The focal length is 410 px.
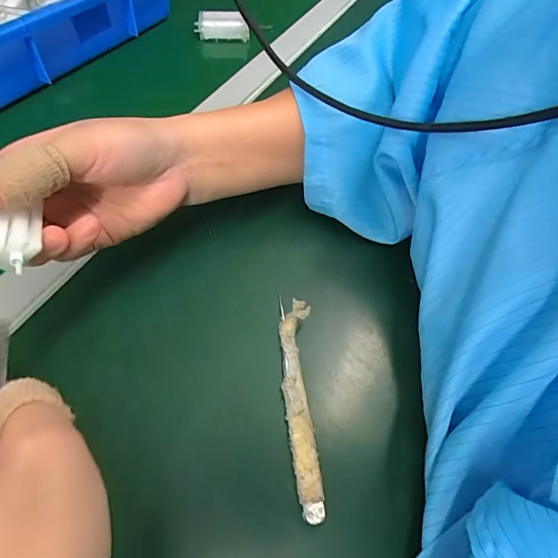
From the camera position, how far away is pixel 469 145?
0.222m

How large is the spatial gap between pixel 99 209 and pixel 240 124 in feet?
0.350

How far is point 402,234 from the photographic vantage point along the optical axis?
1.007ft

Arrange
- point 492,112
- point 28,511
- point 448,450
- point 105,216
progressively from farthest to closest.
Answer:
1. point 105,216
2. point 492,112
3. point 448,450
4. point 28,511

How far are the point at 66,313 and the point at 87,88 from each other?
292mm

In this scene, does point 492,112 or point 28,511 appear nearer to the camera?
point 28,511

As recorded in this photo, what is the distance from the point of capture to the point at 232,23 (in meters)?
0.467

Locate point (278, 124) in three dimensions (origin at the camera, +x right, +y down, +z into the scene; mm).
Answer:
(0, -109, 279)

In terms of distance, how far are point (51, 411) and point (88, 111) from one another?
40.9cm

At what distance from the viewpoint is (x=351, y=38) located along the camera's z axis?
31.2 cm

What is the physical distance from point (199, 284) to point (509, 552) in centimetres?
22.4

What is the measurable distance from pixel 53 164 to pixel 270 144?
137mm

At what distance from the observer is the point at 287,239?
0.317 m

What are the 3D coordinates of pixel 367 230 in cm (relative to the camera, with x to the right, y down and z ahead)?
(6.8, -3.8, 31.0)

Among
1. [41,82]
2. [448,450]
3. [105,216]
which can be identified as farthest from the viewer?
[41,82]

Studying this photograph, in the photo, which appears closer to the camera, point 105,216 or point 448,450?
point 448,450

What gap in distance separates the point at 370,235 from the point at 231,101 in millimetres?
215

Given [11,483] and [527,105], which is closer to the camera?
[11,483]

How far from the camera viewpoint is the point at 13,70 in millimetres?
360

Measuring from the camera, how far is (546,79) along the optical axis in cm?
19.0

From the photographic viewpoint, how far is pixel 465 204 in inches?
8.98

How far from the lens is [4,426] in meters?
0.140

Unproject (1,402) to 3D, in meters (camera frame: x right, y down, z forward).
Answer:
(-0.099, 0.043, 0.154)
